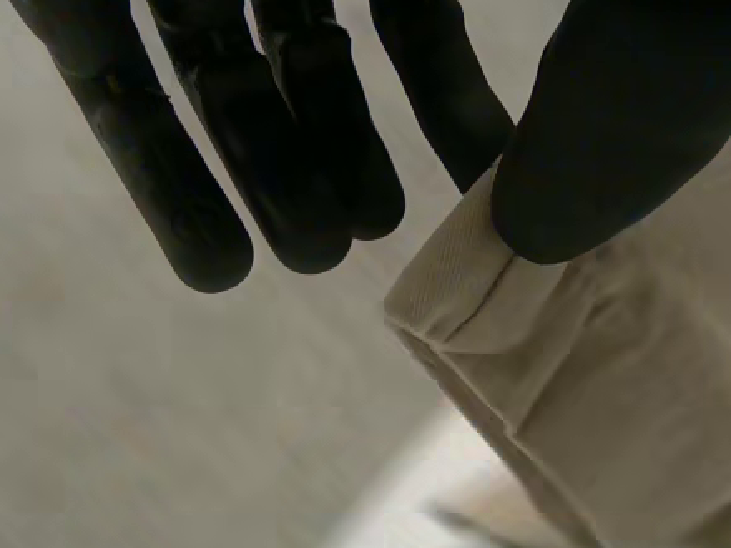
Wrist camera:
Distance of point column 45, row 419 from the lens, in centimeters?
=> Somewhere near 64.3 centimeters.
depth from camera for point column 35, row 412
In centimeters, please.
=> Roughly 64.1 centimeters.
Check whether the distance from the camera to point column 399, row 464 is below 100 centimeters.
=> yes
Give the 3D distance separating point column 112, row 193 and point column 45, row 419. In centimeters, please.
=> Around 23.4 centimeters, point to point.
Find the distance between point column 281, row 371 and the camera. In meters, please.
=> Approximately 0.708 meters.
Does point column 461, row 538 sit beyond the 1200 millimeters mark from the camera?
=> no
